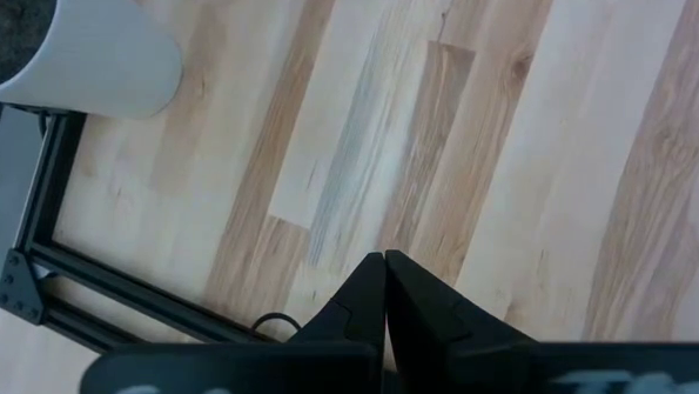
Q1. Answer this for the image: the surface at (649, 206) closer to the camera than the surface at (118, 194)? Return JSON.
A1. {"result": true}

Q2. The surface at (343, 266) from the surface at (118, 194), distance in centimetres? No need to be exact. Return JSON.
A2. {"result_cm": 24}

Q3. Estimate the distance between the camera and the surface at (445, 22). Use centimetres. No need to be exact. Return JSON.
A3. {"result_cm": 32}

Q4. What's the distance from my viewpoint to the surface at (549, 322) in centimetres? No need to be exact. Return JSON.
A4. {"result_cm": 29}

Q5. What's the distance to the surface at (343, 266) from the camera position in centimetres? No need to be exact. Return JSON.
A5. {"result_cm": 33}

